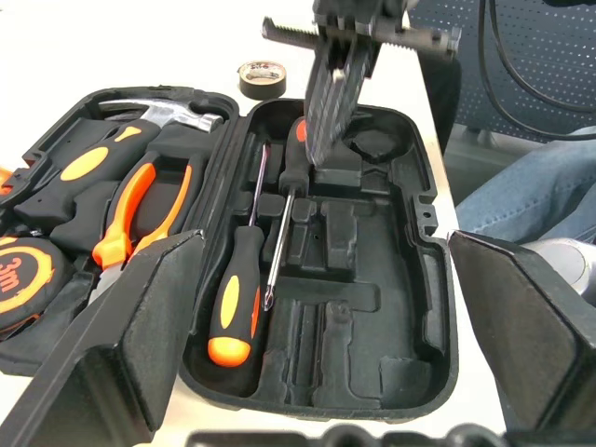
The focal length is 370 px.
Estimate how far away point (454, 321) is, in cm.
18.9
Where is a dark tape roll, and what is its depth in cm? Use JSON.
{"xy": [263, 76], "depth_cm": 37.7}
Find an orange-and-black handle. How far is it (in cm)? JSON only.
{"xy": [234, 308], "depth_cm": 19.4}
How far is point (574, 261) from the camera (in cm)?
36.5
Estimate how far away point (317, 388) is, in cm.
17.3
